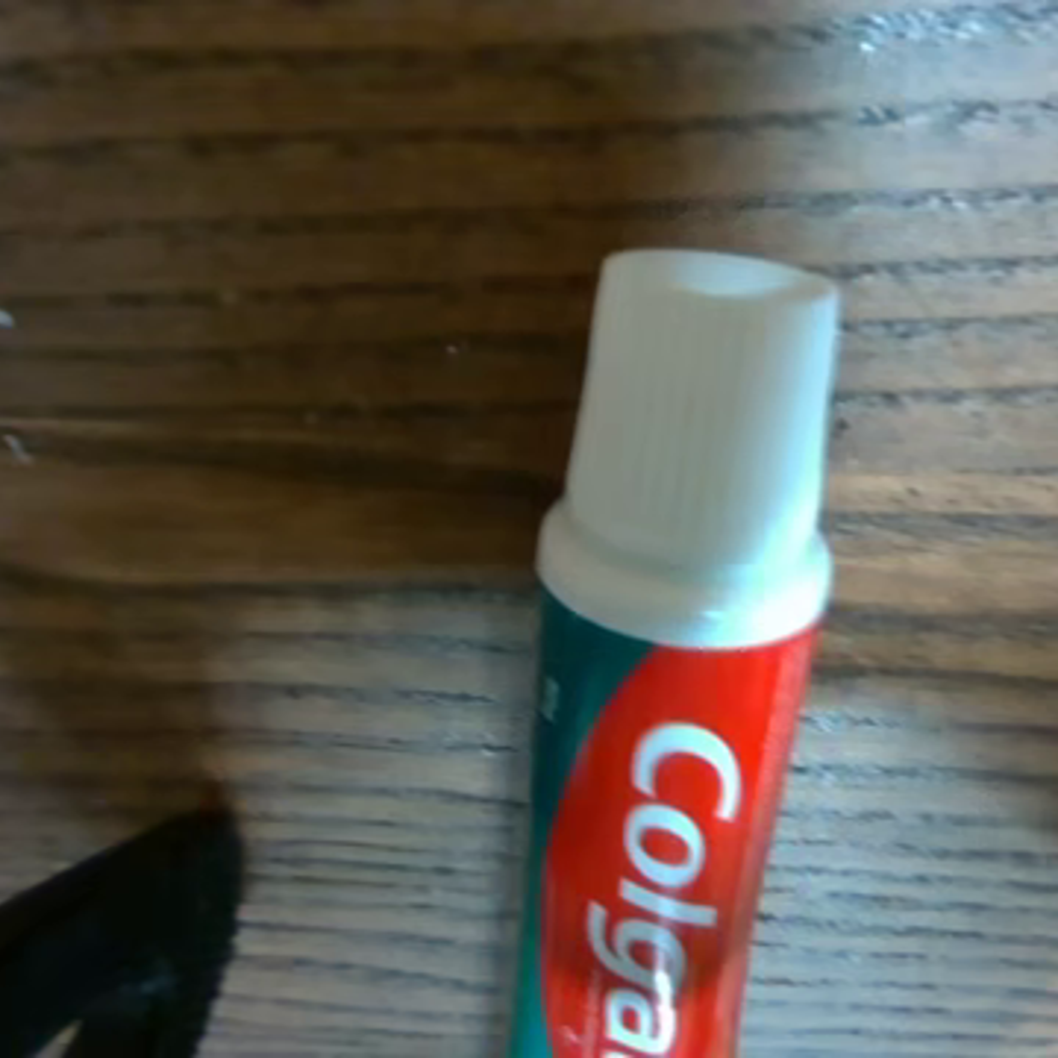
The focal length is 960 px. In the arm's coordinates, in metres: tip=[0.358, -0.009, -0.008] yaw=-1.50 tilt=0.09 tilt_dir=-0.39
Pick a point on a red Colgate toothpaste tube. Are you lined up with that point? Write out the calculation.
Red Colgate toothpaste tube: pixel (686, 568)
Where the gripper would land: (663, 869)
Offset right in the picture ≈ 0.000 m
Offset up in the picture ≈ 0.042 m
Picture right, in the arm's axes = (cos(yaw), sin(yaw)) = (cos(-1.50), sin(-1.50)) = (0.071, -0.997)
Picture up, in the arm's axes = (-sin(yaw), cos(yaw)) = (0.997, 0.071)
Move = offset right × picture right + offset up × picture up = 0.000 × (0.071, -0.997) + 0.042 × (0.997, 0.071) = (0.042, 0.003) m
Target = tip + move = (0.358, -0.009) + (0.042, 0.003) = (0.400, -0.006) m
Length of the move = √(0.042² + 0.003²) = 0.042 m
Lined up (within 0.02 m)? 0.042 ≥ 0.02, so no
